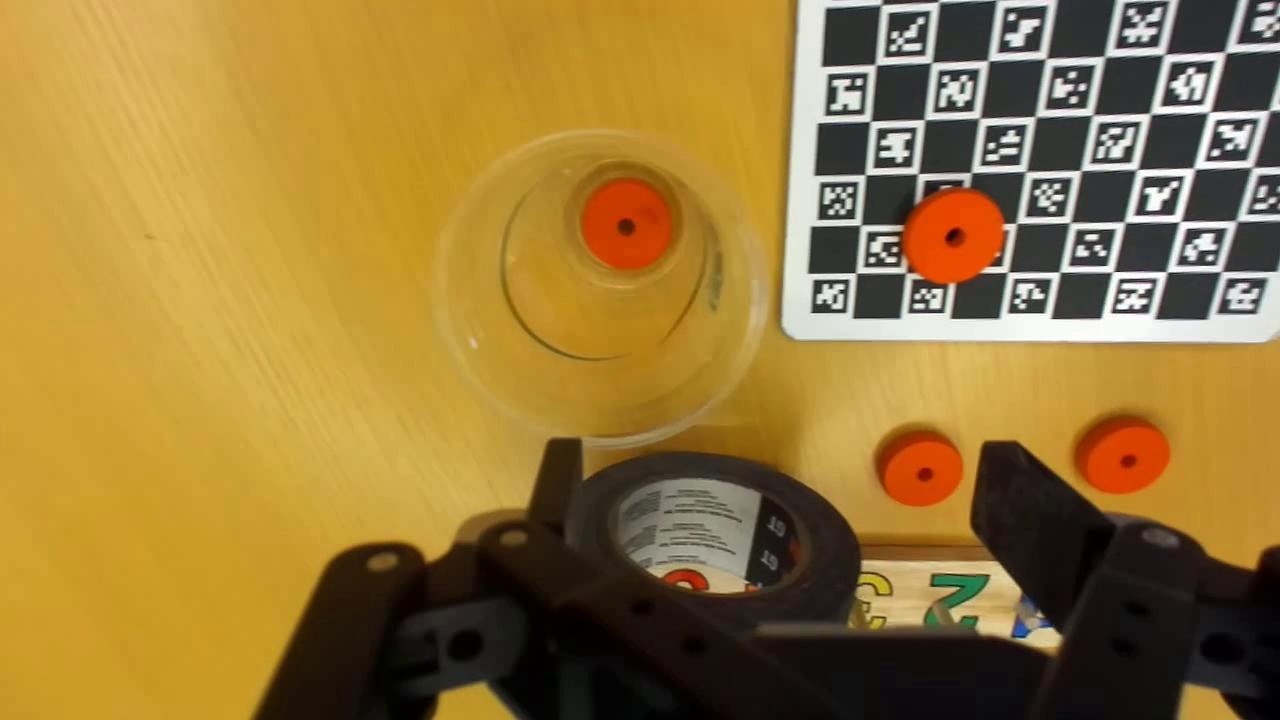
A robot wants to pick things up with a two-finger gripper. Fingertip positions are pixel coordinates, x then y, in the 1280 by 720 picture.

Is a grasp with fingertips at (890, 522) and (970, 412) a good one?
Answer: Yes

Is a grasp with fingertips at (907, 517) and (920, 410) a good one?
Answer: Yes

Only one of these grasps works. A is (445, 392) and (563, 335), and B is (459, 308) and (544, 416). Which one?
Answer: A

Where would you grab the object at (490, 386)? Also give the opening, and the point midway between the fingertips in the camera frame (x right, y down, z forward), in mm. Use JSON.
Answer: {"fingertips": [[402, 256], [543, 317]], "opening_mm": 52, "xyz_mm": [-59, -27, 256]}

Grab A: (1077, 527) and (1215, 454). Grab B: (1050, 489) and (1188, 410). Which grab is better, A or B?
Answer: B

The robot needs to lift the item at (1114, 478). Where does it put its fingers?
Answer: [[1067, 490], [1172, 407]]

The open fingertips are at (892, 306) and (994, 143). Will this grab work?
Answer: Yes

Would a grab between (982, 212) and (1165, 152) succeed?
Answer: No

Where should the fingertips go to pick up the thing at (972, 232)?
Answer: [[895, 288], [1005, 172]]

